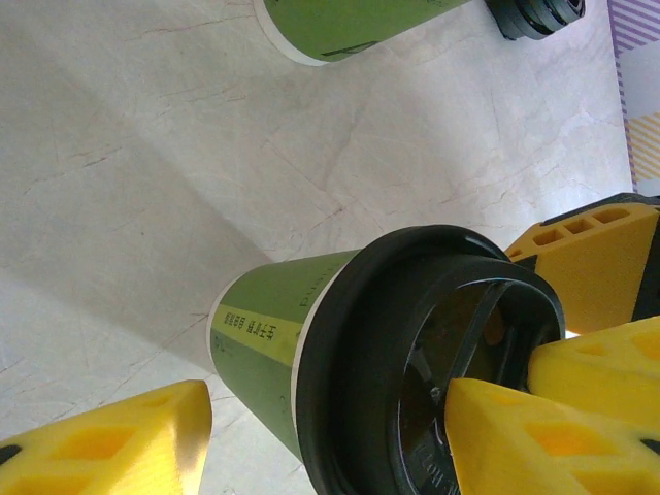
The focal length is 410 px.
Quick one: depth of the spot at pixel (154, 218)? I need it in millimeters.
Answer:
It's 175 mm away.
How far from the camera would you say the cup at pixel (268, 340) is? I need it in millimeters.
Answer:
I'd say 126 mm.
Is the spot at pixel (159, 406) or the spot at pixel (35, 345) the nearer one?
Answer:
I'd say the spot at pixel (159, 406).
